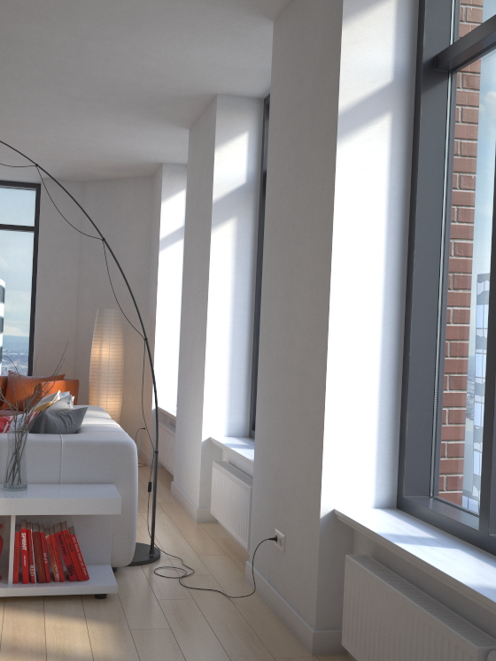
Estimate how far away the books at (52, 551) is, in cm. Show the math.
Opposite edges: (45, 527), (57, 582)
Real size ≈ 27.6 cm
Apparent size = √((57 − 45)² + (582 − 527)²) = 56 px
Focal length ≈ 790 px
Depth = focal length × real size / apparent size = 790 × 27.6 / 56 = 389.4 cm
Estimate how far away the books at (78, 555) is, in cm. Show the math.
Opposite edges: (70, 523), (86, 580)
Real size ≈ 29.2 cm
Apparent size = √((86 − 70)² + (580 − 523)²) = 59 px
Depth = focal length × real size / apparent size = 790 × 29.2 / 59 = 391.0 cm
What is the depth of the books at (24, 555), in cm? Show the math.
Opposite edges: (22, 519), (25, 584)
Real size ≈ 31.7 cm
Apparent size = √((25 − 22)² + (584 − 519)²) = 65 px
Depth = focal length × real size / apparent size = 790 × 31.7 / 65 = 385.3 cm
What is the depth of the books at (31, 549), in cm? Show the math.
Opposite edges: (29, 526), (34, 583)
Real size ≈ 27.9 cm
Apparent size = √((34 − 29)² + (583 − 526)²) = 57 px
Depth = focal length × real size / apparent size = 790 × 27.9 / 57 = 386.7 cm
